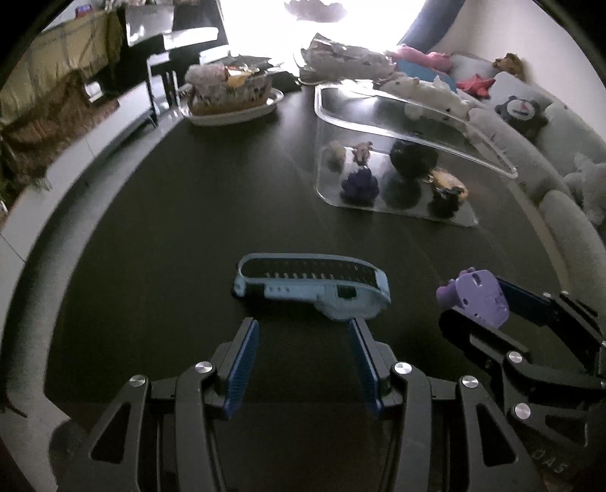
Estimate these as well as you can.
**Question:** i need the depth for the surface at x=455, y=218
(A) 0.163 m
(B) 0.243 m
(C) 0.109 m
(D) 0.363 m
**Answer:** (B) 0.243 m

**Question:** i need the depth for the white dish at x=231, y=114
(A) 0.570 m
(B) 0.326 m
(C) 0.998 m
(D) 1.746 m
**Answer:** (B) 0.326 m

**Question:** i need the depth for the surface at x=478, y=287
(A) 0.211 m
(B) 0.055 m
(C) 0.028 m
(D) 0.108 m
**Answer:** (D) 0.108 m

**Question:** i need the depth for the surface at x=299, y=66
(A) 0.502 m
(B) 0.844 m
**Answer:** (A) 0.502 m

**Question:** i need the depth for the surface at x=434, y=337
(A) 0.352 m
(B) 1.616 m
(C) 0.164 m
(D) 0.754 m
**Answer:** (C) 0.164 m

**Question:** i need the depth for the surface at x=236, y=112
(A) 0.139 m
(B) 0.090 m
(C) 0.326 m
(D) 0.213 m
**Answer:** (C) 0.326 m

